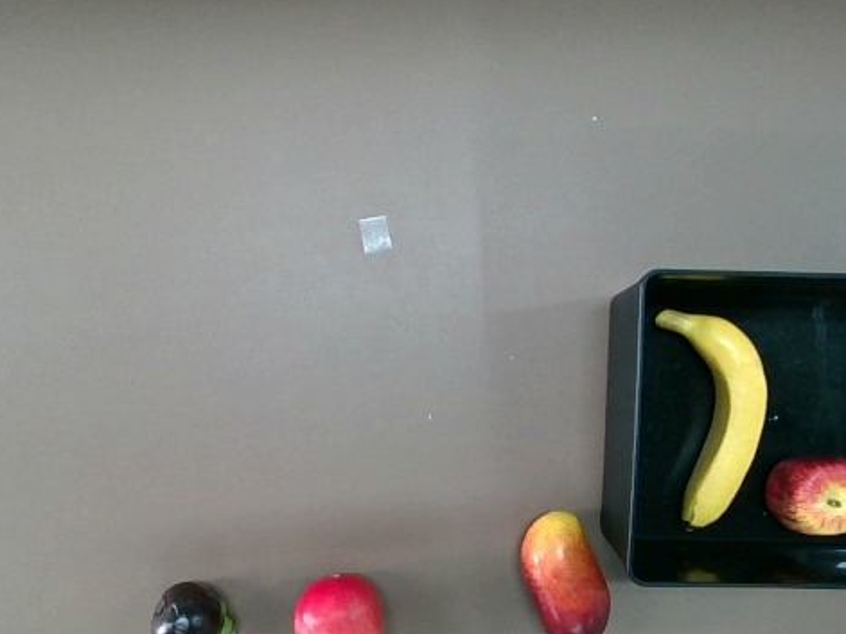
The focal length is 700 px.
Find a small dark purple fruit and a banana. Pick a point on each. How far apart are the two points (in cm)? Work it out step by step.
Small dark purple fruit: pixel (189, 622), depth ~ 58.2 cm
Banana: pixel (731, 358), depth ~ 57.8 cm
Difference in the image plane ~ 50.5 cm
Depth difference = 58.2 - 57.8 = 0.4 cm
Distance = sqrt(difference in the image plane**2 + depth difference**2) = sqrt(50.5**2 + 0.4**2) = 50.5 cm
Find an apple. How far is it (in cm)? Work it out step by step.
Pixel: (816, 493)
Opposite edges: (818, 457), (818, 534)
Apparent size = 534 - 457 = 77 px
Real size ~ 6.3 cm
Distance = focal length * real size / apparent size = 700 * 6.3 / 77 = 57.3 cm
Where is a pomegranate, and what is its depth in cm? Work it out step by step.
Pixel: (336, 609)
Opposite edges: (295, 625), (381, 625)
Apparent size = 381 - 295 = 86 px
Real size ~ 7.2 cm
Distance = focal length * real size / apparent size = 700 * 7.2 / 86 = 58.6 cm
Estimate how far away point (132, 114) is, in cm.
60.3
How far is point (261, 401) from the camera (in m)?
0.620
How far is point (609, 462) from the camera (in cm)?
60.4
